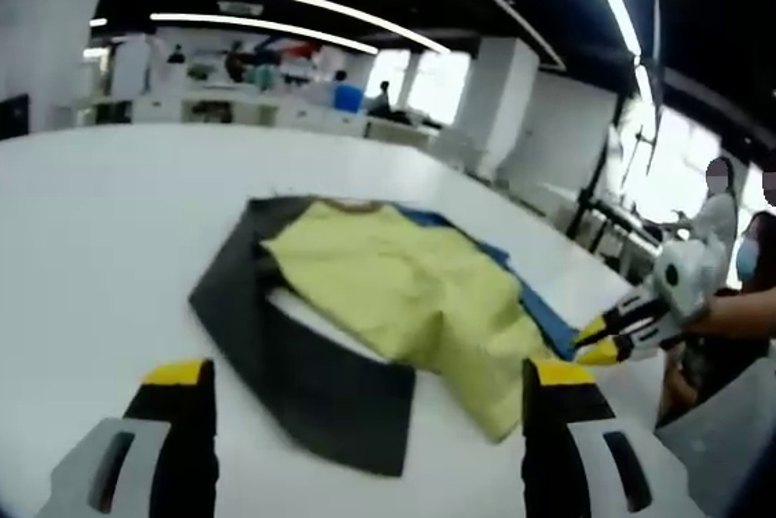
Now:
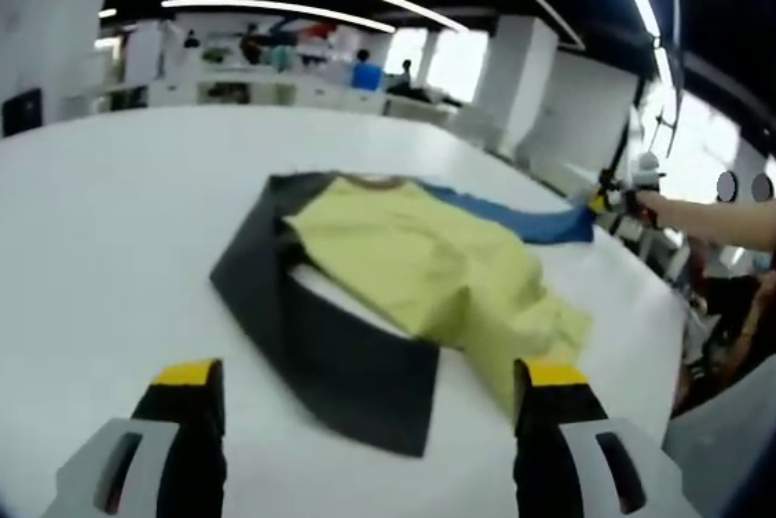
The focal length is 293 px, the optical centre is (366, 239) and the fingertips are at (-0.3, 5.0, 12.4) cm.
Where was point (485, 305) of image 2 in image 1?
[460, 328]
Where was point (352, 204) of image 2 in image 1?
[330, 228]
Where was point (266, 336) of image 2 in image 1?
[244, 360]
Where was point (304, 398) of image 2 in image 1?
[282, 421]
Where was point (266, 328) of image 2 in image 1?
[244, 351]
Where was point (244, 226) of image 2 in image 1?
[223, 249]
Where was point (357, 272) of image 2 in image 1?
[334, 296]
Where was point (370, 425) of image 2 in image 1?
[348, 446]
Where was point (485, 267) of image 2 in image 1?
[460, 291]
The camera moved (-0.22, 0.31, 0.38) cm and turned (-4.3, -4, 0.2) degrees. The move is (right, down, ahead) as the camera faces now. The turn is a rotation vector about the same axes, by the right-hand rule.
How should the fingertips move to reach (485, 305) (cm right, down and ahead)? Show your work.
In image 1: (460, 328)
Lens distortion: small
Without the rotation = (460, 328) rotated by (4.3, 4, -0.2) degrees = (481, 306)
Disparity in x = 481 − 485 = -4 px, too small to triangulate
Estimated depth ≈ 19.3 cm
Right of the camera ≈ 8.4 cm
Down from the camera ≈ 4.7 cm
From the fingertips = (right, down, depth) − fingertips = (8.4, 4.7, 19.3) − (-0.3, 5.0, 12.4) = (8.7, -0.3, 6.9) cm
Between the fingers? no
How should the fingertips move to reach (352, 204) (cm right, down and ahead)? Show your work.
In image 1: (330, 228)
Lens distortion: small
Without the rotation = (330, 228) rotated by (4.3, 4, -0.2) degrees = (350, 206)
Disparity in x = 350 − 352 = -2 px, too small to triangulate
Estimated depth ≈ 36.3 cm
Right of the camera = (x − centre x) × depth / focal length = (352 − 366) × 36.3 / 293 = -1.7 cm
Down from the camera = (y − centre y) × depth / focal length = (204 − 239) × 36.3 / 293 = -4.3 cm
From the fingertips = (right, down, depth) − fingertips = (-1.7, -4.3, 36.3) − (-0.3, 5.0, 12.4) = (-1.4, -9.3, 23.9) cm
Between the fingers? no
